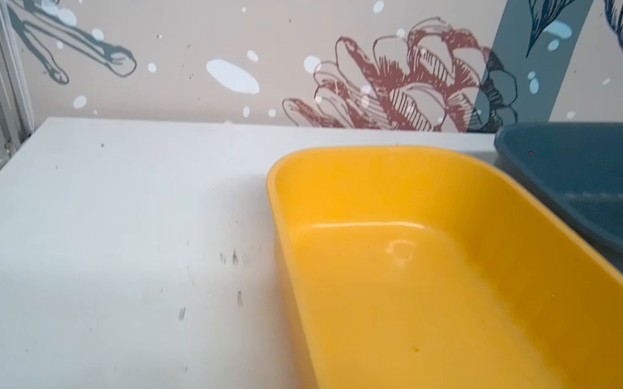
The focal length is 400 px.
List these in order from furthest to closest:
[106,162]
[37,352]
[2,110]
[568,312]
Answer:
[2,110], [106,162], [568,312], [37,352]

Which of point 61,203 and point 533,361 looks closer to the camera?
point 533,361

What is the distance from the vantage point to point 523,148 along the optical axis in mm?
385

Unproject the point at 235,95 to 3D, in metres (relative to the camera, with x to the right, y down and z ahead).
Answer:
(-0.092, -0.110, 0.471)

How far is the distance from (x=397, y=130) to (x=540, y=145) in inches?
5.83

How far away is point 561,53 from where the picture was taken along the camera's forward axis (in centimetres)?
51.3

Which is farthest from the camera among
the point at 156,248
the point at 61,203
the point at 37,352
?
the point at 61,203

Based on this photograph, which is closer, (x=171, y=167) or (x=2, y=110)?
(x=171, y=167)

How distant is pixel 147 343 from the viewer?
225mm

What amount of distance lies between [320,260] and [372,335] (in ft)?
0.207

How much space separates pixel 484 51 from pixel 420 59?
0.065 m

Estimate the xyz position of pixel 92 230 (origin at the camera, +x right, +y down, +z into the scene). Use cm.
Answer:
(-17.5, 2.7, 29.2)

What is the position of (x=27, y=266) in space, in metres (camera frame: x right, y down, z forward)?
(-0.204, 0.049, 0.252)

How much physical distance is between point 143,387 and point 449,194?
247 mm

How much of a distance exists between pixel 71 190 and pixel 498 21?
0.463 m

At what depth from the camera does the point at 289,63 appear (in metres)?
0.465

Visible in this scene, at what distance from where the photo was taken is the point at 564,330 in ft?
0.834

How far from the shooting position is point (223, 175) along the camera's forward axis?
381 millimetres

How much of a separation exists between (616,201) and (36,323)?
0.479 m

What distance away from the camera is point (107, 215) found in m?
0.310

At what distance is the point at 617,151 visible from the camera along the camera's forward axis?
0.409m

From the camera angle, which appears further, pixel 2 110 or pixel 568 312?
pixel 2 110

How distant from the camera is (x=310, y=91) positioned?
1.590 ft
